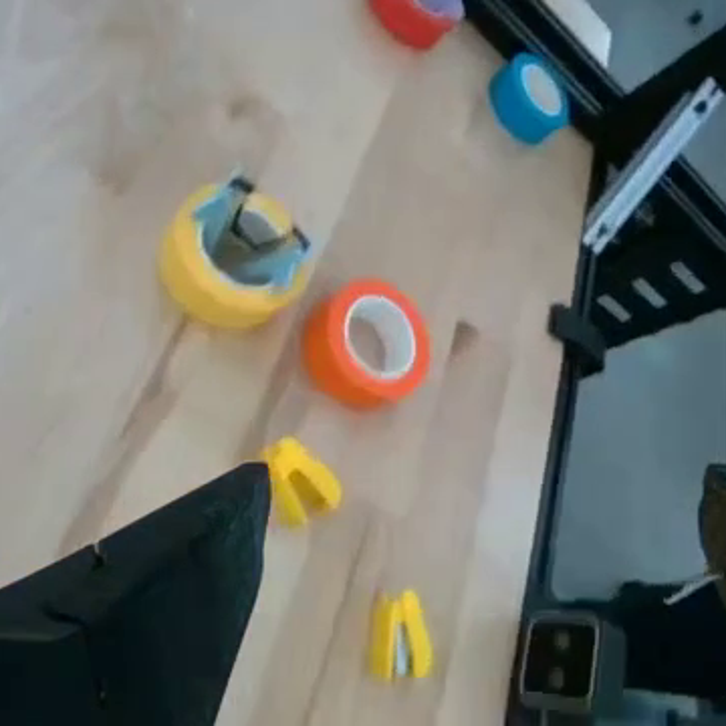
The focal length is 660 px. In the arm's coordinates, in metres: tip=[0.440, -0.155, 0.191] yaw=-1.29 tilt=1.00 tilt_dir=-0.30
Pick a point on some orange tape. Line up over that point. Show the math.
Orange tape: pixel (366, 384)
Where the gripper would land: (116, 584)
Gap right in the picture ~ 0.088 m
Gap up in the picture ~ 0.094 m
Picture right, in the arm's axes = (cos(yaw), sin(yaw)) = (cos(-1.29), sin(-1.29)) = (0.277, -0.961)
Picture up, in the arm's axes = (-sin(yaw), cos(yaw)) = (0.961, 0.277)
Move = gap right * picture right + gap up * picture up = 0.088 * (0.277, -0.961) + 0.094 * (0.961, 0.277) = (0.115, -0.059) m
New position = tip + move = (0.440, -0.155) + (0.115, -0.059) = (0.555, -0.214) m
Distance to move = sqrt(0.115**2 + (-0.059)**2) = 0.129 m
Lined up before the move (within 0.02 m)? 0.129 >= 0.02, so no
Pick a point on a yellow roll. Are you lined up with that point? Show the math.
Yellow roll: pixel (226, 303)
Where the gripper would land: (116, 584)
Gap right in the picture ~ 0.016 m
Gap up in the picture ~ 0.114 m
Picture right, in the arm's axes = (cos(yaw), sin(yaw)) = (cos(-1.29), sin(-1.29)) = (0.277, -0.961)
Picture up, in the arm's axes = (-sin(yaw), cos(yaw)) = (0.961, 0.277)
Move = gap right * picture right + gap up * picture up = 0.016 * (0.277, -0.961) + 0.114 * (0.961, 0.277) = (0.114, 0.016) m
New position = tip + move = (0.440, -0.155) + (0.114, 0.016) = (0.554, -0.139) m
Distance to move = sqrt(0.114**2 + 0.016**2) = 0.115 m
Lined up (within 0.02 m)? 0.115 >= 0.02, so no
